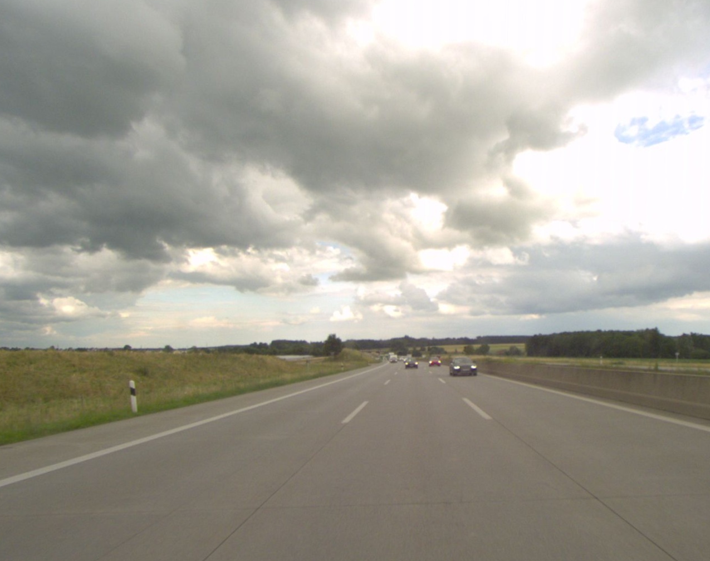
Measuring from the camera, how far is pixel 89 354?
175ft

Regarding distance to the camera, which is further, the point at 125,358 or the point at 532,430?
the point at 125,358

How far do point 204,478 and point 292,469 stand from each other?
1.24m

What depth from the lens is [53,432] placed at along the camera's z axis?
12659 mm

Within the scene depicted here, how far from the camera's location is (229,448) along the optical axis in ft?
32.3

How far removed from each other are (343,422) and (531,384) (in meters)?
14.8

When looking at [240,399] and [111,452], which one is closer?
[111,452]

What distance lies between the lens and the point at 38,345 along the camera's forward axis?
47173mm

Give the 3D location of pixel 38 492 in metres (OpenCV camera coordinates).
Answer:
(-4.21, 2.89, 7.04)

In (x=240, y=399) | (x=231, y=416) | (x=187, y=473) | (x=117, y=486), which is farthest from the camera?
(x=240, y=399)

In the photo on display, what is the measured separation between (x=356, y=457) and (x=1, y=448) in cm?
776

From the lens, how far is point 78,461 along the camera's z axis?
30.6 ft

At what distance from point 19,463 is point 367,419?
730 centimetres

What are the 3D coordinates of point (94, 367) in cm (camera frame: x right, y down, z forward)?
(-2369, 835, 4959)

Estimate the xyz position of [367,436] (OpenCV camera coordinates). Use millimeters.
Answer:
(298, 3281, 10365)

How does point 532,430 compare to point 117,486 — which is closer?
point 117,486

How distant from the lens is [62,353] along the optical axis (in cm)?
4966

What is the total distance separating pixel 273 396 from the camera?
23312mm

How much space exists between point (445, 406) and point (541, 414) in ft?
12.7

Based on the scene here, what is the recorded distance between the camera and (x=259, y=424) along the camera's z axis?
1347cm

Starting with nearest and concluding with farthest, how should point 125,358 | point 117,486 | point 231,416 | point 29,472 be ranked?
point 117,486, point 29,472, point 231,416, point 125,358

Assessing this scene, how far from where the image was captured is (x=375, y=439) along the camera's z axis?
9.93 meters

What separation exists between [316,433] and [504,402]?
24.9ft
